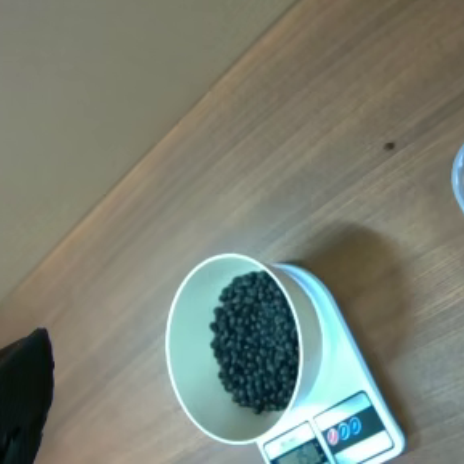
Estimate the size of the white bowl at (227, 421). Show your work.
Physical span ≈ 15.7 cm
Edges: (180, 288), (295, 402)
Span in pixels = √((295 - 180)² + (402 - 288)²) = 162 px
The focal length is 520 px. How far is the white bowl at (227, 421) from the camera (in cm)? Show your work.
Depth = focal length × physical span / span in pixels = 520 × 15.7 / 162 = 50.4 cm
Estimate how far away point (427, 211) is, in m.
0.491
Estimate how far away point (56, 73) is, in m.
0.560
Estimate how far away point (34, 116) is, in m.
0.597
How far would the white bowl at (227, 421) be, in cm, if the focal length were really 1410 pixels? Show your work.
Depth = focal length × physical span / span in pixels = 1410 × 15.7 / 162 = 136.6 cm
